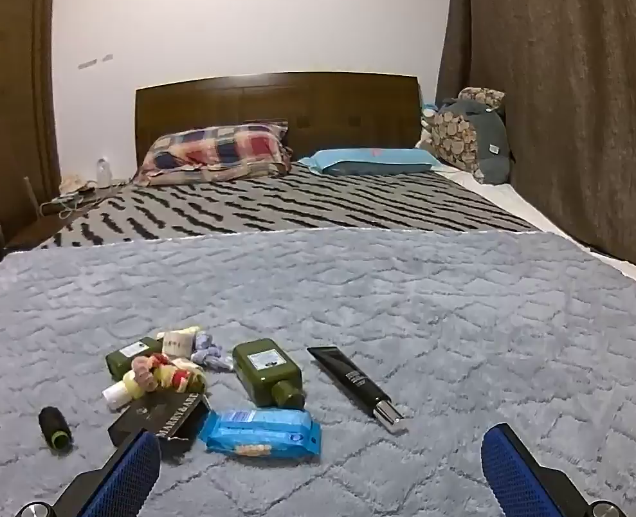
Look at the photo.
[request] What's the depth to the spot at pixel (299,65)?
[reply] 189.4 centimetres
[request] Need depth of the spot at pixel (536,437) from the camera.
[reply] 29.1 centimetres
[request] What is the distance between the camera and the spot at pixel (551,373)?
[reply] 37.6 centimetres
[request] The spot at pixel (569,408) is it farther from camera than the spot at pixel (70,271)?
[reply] no
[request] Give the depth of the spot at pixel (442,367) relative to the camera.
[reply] 38.9 centimetres
